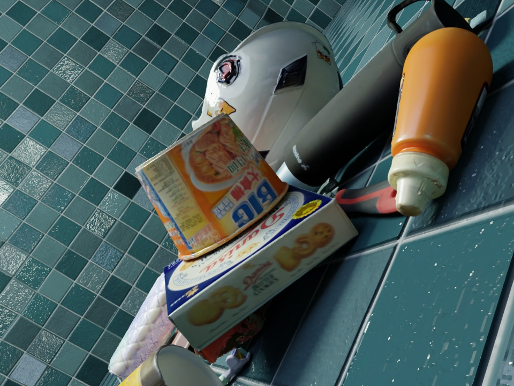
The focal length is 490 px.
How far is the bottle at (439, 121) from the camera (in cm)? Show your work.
Edge pixels: (466, 29), (398, 211)
Real size ≈ 14.4 cm
Size in the image = √((466 − 398)² + (211 − 29)²) = 194 px
Depth = focal length × real size / size in the image = 490 × 14.4 / 194 = 36.4 cm
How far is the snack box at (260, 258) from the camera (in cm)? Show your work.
Edge pixels: (169, 319), (334, 199)
Real size ≈ 21.2 cm
Size in the image = √((334 − 169)² + (319 − 199)²) = 204 px
Depth = focal length × real size / size in the image = 490 × 21.2 / 204 = 50.9 cm
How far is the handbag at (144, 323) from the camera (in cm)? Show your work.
Edge pixels: (164, 274), (109, 370)
Real size ≈ 20.2 cm
Size in the image = √((164 − 109)² + (370 − 274)²) = 111 px
Depth = focal length × real size / size in the image = 490 × 20.2 / 111 = 89.2 cm
